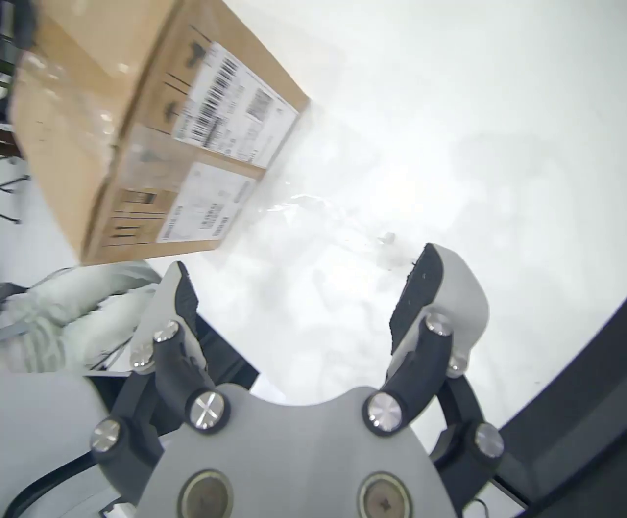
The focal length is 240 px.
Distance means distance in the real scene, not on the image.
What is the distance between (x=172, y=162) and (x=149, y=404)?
7.09 inches

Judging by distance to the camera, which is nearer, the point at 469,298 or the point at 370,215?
the point at 469,298

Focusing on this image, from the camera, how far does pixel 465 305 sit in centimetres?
7.6

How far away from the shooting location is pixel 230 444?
0.175ft

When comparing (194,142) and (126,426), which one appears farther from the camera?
(194,142)

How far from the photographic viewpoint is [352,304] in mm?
266

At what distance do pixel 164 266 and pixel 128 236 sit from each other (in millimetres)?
228

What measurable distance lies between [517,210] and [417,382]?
0.691 ft

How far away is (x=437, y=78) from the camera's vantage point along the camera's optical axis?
0.677 feet

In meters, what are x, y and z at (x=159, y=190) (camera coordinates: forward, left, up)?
(0.197, 0.126, 0.051)

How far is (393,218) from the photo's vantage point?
23.8 centimetres

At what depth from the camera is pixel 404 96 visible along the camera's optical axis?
0.22 metres

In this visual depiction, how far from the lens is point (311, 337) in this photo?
29.3 cm

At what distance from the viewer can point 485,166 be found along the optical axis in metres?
0.20

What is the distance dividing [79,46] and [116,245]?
0.546ft

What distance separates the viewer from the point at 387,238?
9.56 inches

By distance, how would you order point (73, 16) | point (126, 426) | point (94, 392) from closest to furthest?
point (126, 426), point (73, 16), point (94, 392)

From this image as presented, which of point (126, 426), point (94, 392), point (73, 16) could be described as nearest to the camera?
point (126, 426)

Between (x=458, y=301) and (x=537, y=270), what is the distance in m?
0.19

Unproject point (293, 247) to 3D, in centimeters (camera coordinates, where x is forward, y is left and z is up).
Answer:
(29.3, 1.7, 0.2)

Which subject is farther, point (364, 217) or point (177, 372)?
point (364, 217)

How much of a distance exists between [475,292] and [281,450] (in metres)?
0.07

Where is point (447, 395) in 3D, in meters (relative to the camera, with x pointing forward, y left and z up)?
(0.076, -0.048, -0.049)
